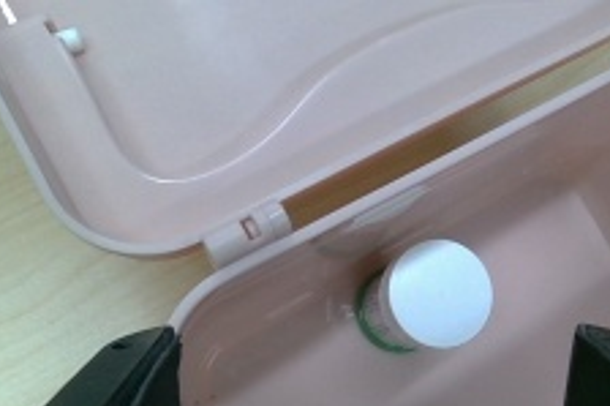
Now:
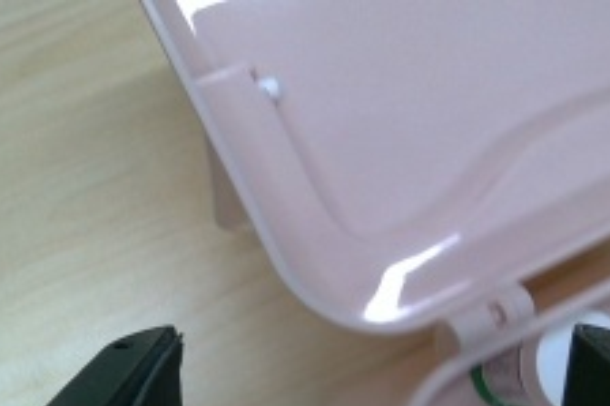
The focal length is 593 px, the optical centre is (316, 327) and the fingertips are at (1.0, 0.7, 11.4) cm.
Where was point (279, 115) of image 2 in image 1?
[77, 65]
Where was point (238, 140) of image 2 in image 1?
[31, 89]
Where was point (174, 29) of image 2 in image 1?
out of view
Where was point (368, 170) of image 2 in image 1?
[178, 111]
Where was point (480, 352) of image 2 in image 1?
[238, 264]
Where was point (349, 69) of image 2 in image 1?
[154, 15]
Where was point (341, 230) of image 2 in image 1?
[140, 170]
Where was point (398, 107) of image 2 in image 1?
[206, 47]
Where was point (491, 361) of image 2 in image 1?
[367, 301]
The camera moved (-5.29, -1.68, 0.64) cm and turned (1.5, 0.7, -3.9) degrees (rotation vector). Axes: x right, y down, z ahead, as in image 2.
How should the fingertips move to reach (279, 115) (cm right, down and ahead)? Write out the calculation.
Match in image 1: (77, 65)
Lens distortion: small
Corrected for the turn = (77, 65) rotated by (-1.5, -0.7, 3.9) degrees = (89, 66)
Disparity in x = 89 - 279 = -190 px
Pixels from centre = 89 - 316 = -227 px
Depth = (focal length * move right - pixels from centre * move ahead) / disparity = (593 * (-5.29) - (-227) * 0.64) / (-190) = (-3136.97 - (-145.28)) / (-190) = -2991.69 / (-190) = 15.7 cm
Right of the camera = (x - centre x) * depth / focal length = (279 - 316) * 15.7 / 593 = -1.0 cm
Down from the camera = (y - centre y) * depth / focal length = (115 - 327) * 15.7 / 593 = -5.6 cm
From the fingertips = (right, down, depth) - fingertips = (-1.0, -5.6, 15.7) - (1.0, 0.7, 11.4) = (-2.0, -6.3, 4.3) cm
Is that point where the fingertips would close? no
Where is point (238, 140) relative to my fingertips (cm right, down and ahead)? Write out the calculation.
Match in image 1: (31, 89)
Lens distortion: small
Corrected for the turn = (31, 89) rotated by (-1.5, -0.7, 3.9) degrees = (41, 87)
Disparity in x = 41 - 238 = -197 px
Pixels from centre = 41 - 316 = -275 px
Depth = (focal length * move right - pixels from centre * move ahead) / disparity = (593 * (-5.29) - (-275) * 0.64) / (-197) = (-3136.97 - (-176)) / (-197) = -2960.97 / (-197) = 15.0 cm
Right of the camera = (x - centre x) * depth / focal length = (238 - 316) * 15.0 / 593 = -2.0 cm
Down from the camera = (y - centre y) * depth / focal length = (140 - 327) * 15.0 / 593 = -4.7 cm
From the fingertips = (right, down, depth) - fingertips = (-2.0, -4.7, 15.0) - (1.0, 0.7, 11.4) = (-3.0, -5.4, 3.6) cm
Is that point where the fingertips would close? no
